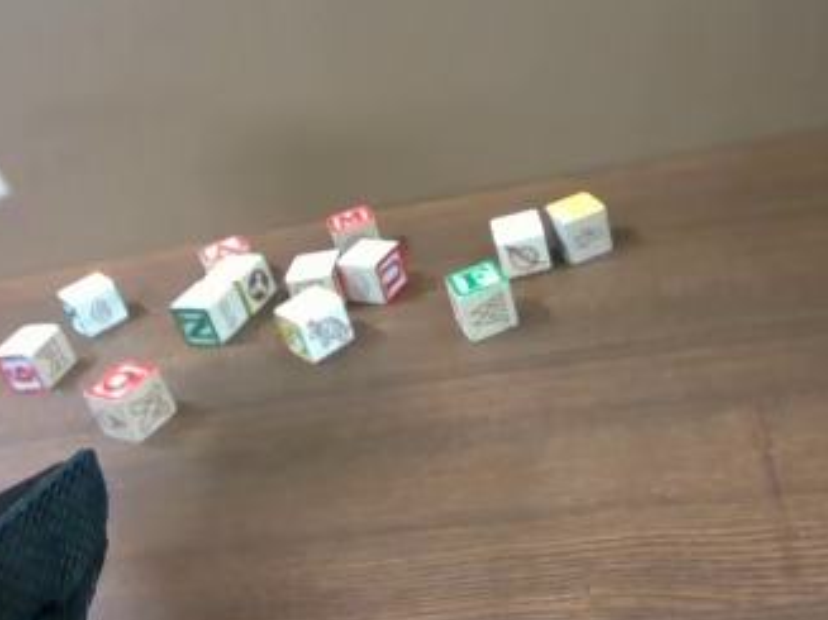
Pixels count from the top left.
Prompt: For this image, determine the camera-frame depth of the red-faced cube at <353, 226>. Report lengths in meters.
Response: Approximately 0.561 meters

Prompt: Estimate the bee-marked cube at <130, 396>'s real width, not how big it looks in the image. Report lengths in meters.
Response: Approximately 0.041 meters

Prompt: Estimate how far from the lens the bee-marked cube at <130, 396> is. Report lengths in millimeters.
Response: Approximately 432 millimeters

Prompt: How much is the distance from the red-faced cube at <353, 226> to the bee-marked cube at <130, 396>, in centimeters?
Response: Approximately 18.2 centimeters

